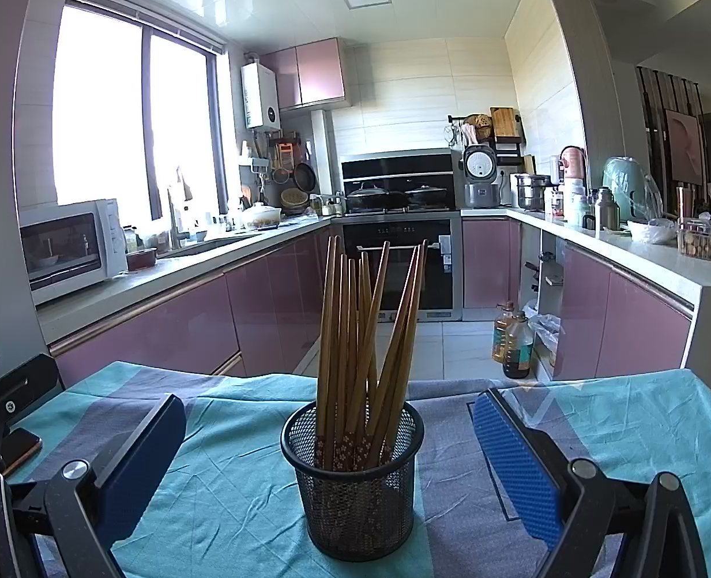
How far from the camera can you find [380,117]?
105.06 inches

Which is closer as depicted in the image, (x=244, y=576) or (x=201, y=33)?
(x=244, y=576)

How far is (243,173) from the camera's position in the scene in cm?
229.3

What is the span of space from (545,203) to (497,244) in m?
0.514

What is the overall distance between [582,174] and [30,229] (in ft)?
7.069

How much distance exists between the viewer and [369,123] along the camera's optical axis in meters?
2.701

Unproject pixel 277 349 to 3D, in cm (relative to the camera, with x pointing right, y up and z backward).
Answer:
(-35.8, -28.1, -159.6)

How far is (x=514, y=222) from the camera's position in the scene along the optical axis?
211.5 centimetres

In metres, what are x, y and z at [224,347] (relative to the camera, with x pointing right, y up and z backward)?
(-0.451, -0.202, -1.158)

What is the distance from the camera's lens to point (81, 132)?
1106mm

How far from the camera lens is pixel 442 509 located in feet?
0.762

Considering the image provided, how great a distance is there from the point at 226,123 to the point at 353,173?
106.5cm

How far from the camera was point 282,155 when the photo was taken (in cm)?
269.7

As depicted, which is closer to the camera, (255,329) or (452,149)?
(255,329)

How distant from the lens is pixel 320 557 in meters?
0.196

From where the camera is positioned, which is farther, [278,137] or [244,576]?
[278,137]

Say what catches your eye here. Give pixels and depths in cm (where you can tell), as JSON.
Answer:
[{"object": "black mesh cup", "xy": [354, 480]}, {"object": "microwave", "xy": [68, 247], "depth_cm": 71.7}, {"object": "phone", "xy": [19, 446]}]

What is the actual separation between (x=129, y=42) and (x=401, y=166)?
6.870 feet
